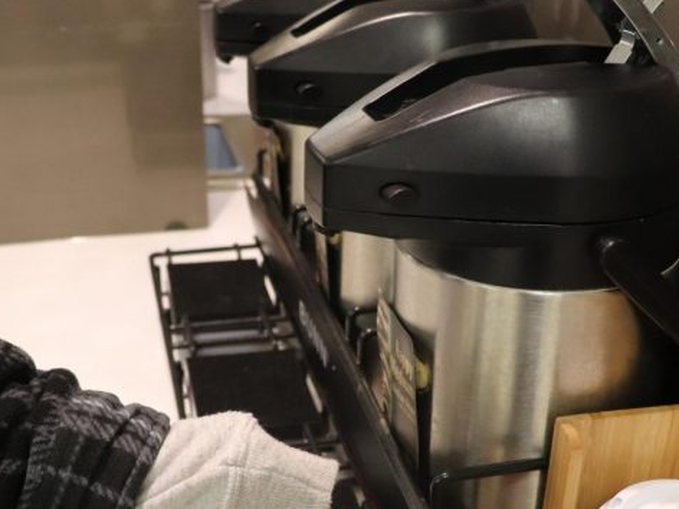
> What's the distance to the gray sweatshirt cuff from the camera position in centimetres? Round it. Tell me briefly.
Roughly 82 cm.
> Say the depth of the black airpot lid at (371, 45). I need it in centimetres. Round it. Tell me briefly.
Somewhere near 105 cm.
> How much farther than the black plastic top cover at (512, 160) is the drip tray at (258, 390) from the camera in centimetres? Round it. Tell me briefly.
Approximately 43 cm.
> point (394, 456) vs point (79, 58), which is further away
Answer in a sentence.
Point (79, 58) is more distant.
